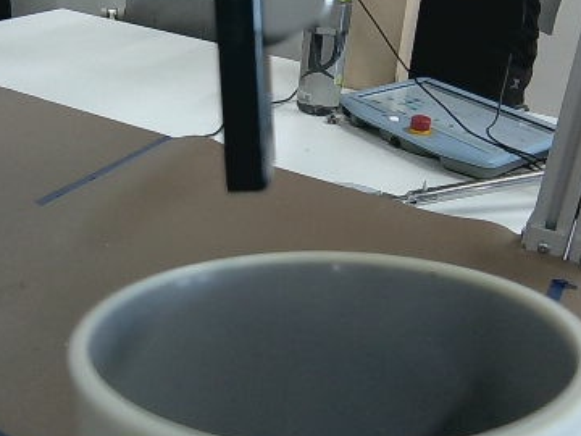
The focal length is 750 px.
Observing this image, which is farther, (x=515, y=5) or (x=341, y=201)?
(x=515, y=5)

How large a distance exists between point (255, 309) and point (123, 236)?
46.2 centimetres

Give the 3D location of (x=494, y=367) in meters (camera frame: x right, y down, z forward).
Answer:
(0.039, 0.028, 0.146)

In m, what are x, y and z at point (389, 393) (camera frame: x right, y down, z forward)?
(0.019, 0.034, 0.150)

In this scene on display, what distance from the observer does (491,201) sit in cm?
92.5

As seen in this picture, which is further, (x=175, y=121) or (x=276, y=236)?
(x=175, y=121)

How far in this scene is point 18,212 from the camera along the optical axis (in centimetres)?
60.3

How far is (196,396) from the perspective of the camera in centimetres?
14.0

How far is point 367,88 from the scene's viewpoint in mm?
1293

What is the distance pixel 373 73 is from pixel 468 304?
1165 mm

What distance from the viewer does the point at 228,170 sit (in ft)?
0.608

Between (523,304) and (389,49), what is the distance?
1.145 meters

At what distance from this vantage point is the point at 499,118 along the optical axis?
3.711 ft

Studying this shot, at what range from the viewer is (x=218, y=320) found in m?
0.139

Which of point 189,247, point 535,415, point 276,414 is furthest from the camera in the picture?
point 189,247

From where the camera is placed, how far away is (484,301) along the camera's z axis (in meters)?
0.144

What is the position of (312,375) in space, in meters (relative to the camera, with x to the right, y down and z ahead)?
(0.004, 0.031, 0.149)

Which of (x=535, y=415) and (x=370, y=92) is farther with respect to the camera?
(x=370, y=92)

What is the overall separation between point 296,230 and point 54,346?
0.230 m

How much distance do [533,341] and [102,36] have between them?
4.728 feet

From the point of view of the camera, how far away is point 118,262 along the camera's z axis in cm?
55.1

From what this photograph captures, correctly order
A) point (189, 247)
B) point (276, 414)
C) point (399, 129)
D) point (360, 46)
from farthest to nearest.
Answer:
point (360, 46) > point (399, 129) > point (189, 247) > point (276, 414)

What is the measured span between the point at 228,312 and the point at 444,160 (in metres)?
0.897
